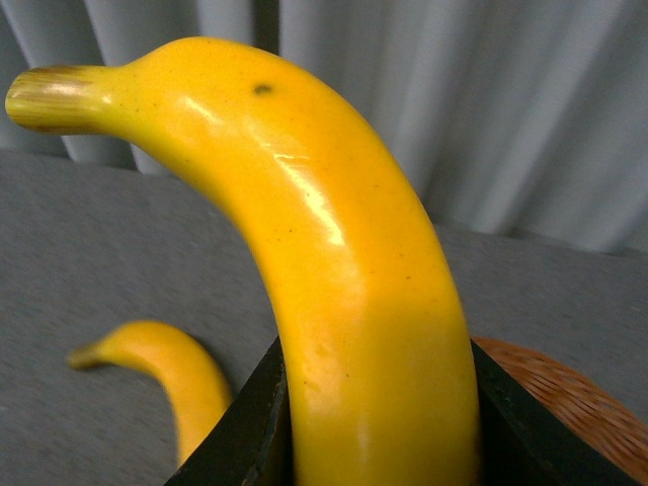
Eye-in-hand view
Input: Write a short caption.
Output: A gripper holds a shiny toy banana above a grey surface where another one lies.
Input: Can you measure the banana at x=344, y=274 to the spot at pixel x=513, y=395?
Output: 1.5 in
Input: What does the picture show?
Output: A close-up of a fake-looking banana between dark gripper fingers, with another banana and part of a brown, rounded object on a grey surface in front of a pale curtain.
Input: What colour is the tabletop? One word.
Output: Grey
